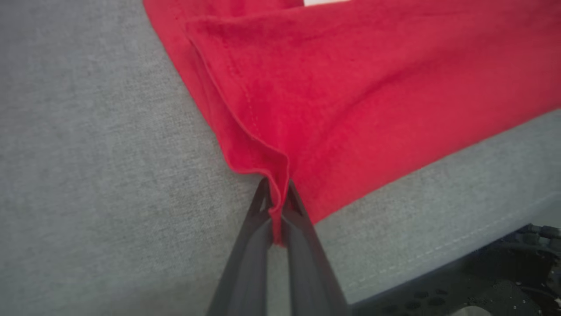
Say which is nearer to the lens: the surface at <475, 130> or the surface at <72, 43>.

surface at <72, 43>

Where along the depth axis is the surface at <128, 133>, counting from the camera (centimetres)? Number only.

9.9

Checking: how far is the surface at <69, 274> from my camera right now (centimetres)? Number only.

9.0

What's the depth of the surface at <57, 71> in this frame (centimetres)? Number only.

9.9

